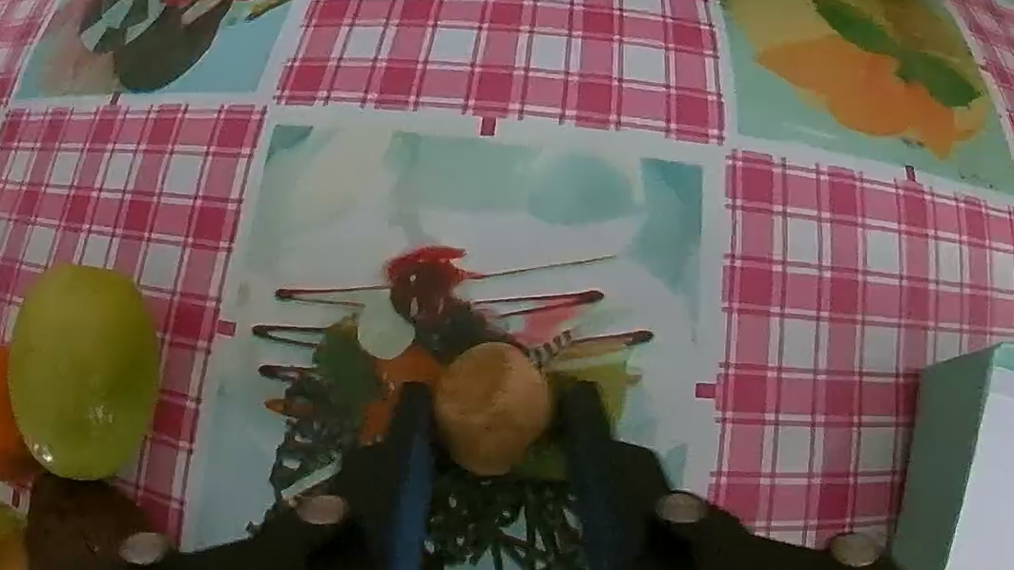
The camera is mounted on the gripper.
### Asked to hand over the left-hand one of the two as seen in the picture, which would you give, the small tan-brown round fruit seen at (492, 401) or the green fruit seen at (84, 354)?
The green fruit.

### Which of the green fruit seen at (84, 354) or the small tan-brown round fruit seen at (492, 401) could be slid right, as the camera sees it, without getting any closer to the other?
The small tan-brown round fruit.

